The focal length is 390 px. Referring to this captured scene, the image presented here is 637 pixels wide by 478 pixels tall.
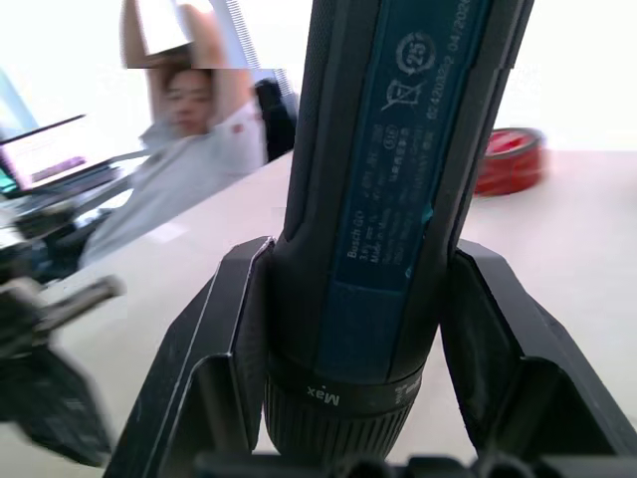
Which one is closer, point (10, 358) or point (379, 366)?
point (379, 366)

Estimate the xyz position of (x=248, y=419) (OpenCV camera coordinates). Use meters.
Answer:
(-0.013, 0.033, 0.070)

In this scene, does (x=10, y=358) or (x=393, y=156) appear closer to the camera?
(x=393, y=156)

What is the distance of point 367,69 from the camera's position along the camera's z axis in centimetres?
6.0

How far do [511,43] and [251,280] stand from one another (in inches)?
2.36

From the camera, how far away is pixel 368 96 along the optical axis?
0.200 ft

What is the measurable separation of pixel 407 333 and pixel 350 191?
0.103ft

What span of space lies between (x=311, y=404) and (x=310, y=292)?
28mm

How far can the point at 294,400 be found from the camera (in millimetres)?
86

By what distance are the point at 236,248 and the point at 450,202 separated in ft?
0.16

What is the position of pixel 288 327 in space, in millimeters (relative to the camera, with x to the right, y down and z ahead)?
(-6, 19, 80)

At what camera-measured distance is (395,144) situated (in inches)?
2.46

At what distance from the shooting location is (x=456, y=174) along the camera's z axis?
6.6 centimetres

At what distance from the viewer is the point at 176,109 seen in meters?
0.92

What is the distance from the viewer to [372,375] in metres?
0.08

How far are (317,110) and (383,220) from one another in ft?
0.07

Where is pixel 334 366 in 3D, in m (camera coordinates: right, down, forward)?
(0.003, 0.026, 0.078)

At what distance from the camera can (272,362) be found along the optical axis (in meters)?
0.09

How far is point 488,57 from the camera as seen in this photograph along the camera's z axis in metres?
0.06

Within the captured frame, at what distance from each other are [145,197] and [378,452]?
94.5 cm
